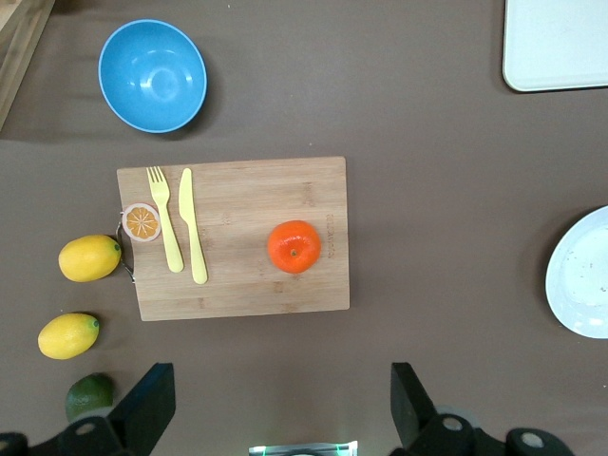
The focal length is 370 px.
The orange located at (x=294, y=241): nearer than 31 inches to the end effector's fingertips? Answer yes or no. yes
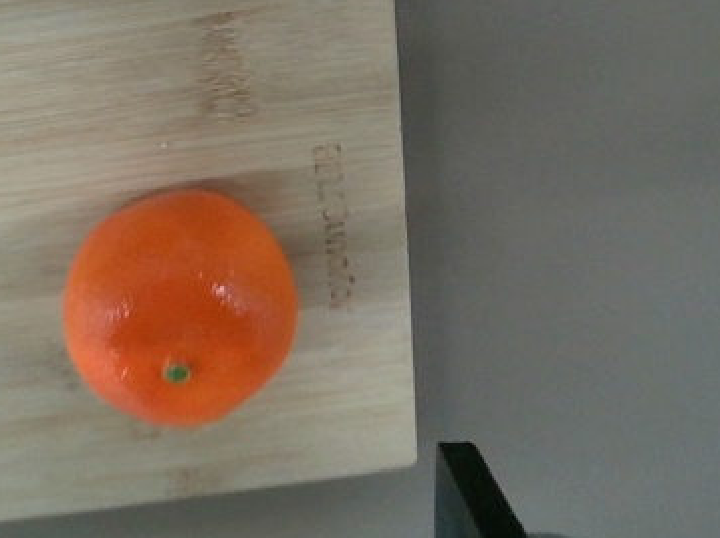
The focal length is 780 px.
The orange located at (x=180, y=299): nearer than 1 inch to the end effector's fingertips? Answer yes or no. no
